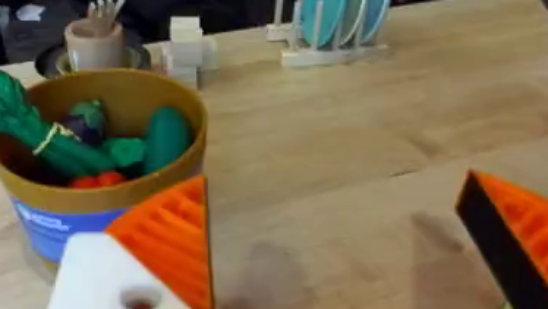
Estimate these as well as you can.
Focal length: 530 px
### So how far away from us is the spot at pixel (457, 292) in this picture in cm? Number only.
36.8

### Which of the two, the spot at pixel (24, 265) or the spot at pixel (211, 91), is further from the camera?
spot at pixel (211, 91)

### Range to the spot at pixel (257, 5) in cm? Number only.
195.6

